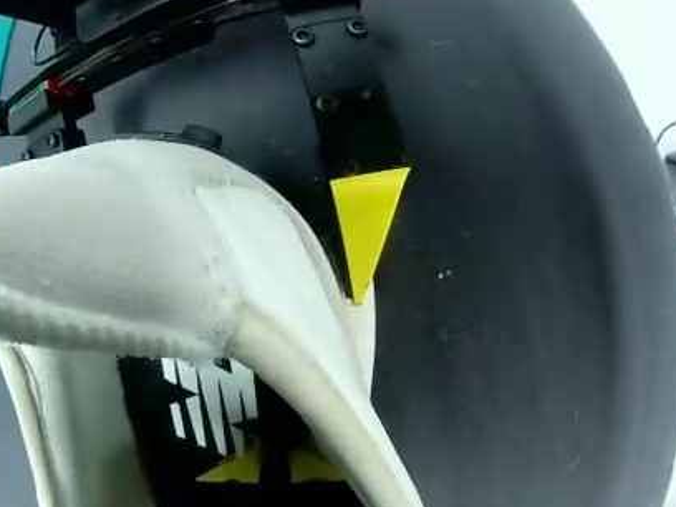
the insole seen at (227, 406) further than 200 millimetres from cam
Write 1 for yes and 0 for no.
0
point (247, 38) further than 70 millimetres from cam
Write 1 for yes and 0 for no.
1
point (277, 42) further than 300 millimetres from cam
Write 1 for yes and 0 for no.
0
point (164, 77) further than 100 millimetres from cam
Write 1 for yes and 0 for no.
1
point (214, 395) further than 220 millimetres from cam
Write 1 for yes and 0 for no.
0
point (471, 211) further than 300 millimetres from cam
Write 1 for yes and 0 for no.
0
